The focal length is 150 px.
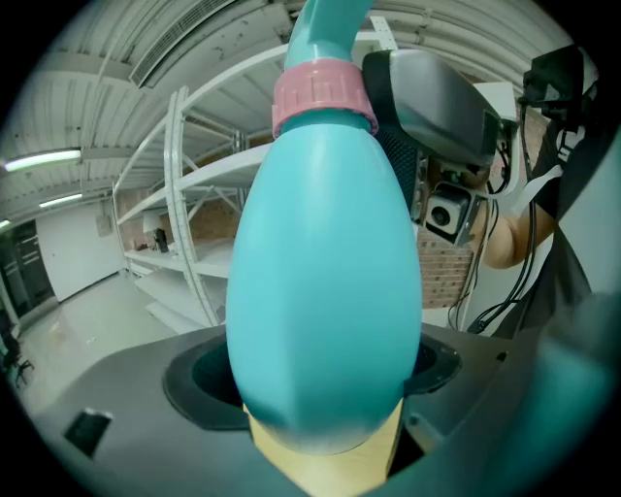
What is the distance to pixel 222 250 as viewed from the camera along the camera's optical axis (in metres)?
0.83

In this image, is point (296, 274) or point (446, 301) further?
point (446, 301)

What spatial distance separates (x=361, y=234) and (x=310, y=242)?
1.8 cm

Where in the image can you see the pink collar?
(324,94)

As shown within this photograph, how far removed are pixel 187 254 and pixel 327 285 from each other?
87.9cm

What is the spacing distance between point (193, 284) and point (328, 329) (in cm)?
94.2

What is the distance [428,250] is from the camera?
0.95m

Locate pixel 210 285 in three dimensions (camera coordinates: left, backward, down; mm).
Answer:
(953, -1148, 341)

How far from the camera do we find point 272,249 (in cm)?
5.3

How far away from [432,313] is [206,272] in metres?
1.67

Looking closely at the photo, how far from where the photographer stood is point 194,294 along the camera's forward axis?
2.278 feet

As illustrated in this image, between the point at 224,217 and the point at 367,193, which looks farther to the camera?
the point at 224,217

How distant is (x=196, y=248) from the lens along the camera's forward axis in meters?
0.95

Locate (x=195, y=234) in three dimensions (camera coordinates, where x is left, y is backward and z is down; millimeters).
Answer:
(1393, -1434, -164)

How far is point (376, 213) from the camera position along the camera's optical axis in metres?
0.05

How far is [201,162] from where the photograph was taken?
3.731 ft

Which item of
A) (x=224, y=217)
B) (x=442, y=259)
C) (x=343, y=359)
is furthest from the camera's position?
(x=224, y=217)

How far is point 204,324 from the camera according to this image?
2.519 feet
